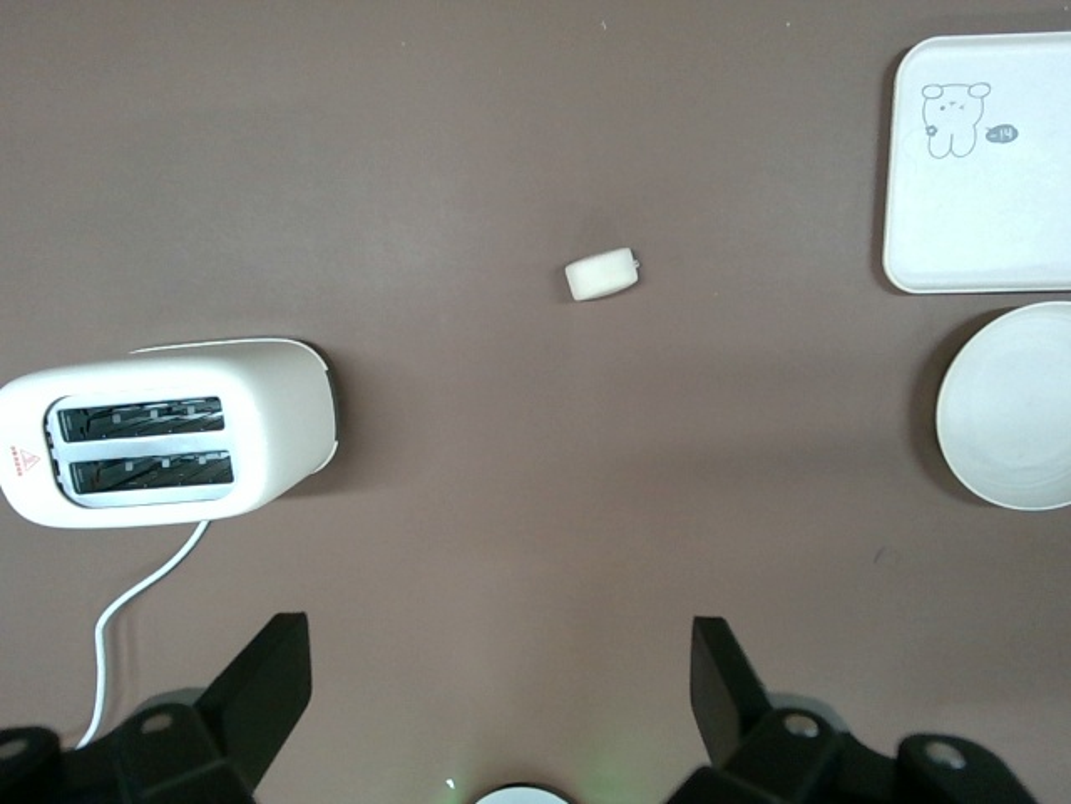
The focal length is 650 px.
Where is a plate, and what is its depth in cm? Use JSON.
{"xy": [1008, 407], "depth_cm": 62.5}
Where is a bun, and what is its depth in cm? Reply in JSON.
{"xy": [603, 273], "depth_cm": 59.1}
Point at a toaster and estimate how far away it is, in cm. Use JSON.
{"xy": [164, 434], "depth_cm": 51.4}
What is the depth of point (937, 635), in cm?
67.1
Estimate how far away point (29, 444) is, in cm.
49.6
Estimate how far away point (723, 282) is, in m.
0.614
